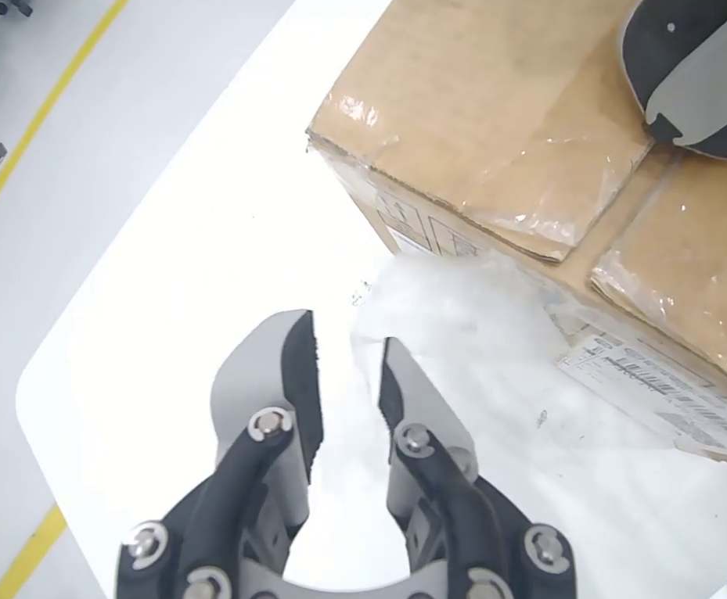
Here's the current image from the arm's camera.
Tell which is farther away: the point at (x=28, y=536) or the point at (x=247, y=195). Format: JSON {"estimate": "point at (x=28, y=536)"}
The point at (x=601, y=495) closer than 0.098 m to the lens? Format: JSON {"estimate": false}
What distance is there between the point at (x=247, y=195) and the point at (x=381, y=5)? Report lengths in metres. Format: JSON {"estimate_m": 0.22}
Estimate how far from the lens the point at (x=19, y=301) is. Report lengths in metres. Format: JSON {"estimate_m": 1.44}
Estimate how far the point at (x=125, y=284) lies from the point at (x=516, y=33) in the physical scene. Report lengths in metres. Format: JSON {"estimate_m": 0.43}
